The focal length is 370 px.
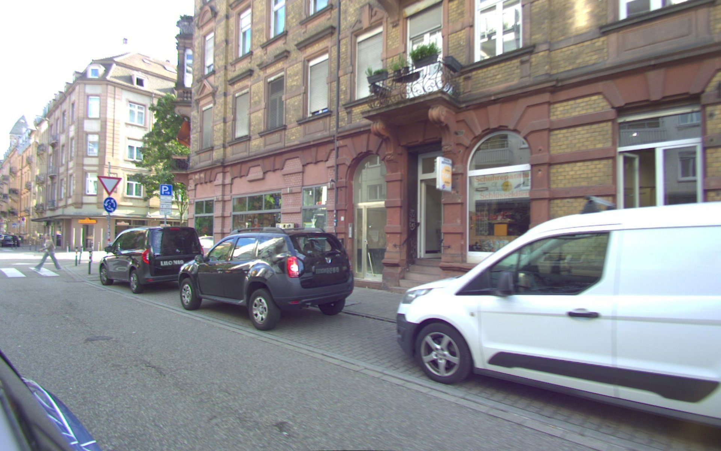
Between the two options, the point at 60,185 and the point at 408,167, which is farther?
the point at 60,185

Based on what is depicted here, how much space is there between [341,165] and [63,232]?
38.8 meters

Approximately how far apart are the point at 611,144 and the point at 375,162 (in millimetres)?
6800

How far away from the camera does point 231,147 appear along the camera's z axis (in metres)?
16.1

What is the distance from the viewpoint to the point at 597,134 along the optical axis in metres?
7.13

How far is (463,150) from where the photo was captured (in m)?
8.83

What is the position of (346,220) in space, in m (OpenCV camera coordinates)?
(-0.27, -0.10, 11.38)

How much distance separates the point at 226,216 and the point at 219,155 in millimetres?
2778

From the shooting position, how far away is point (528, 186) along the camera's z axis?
8663 mm

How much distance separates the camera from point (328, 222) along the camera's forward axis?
1195 centimetres

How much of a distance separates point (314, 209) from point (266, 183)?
10.1 ft

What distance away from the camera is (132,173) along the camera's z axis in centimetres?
3669

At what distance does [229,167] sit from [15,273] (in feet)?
31.0

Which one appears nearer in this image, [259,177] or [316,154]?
[316,154]

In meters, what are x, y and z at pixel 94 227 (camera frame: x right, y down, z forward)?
(-24.07, 0.28, 34.60)

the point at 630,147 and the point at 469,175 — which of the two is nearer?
the point at 630,147

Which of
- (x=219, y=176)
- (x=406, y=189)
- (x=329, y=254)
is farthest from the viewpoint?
(x=219, y=176)

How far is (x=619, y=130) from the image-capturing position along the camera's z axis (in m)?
6.99

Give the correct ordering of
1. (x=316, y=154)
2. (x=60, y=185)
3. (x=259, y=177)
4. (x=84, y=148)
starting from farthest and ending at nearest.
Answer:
(x=60, y=185) > (x=84, y=148) > (x=259, y=177) > (x=316, y=154)

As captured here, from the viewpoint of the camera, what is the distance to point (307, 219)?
12.8 metres

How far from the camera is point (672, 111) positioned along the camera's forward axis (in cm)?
658

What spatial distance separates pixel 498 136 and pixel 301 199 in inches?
269

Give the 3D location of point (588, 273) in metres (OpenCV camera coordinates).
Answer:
(1.98, 0.40, 3.18)
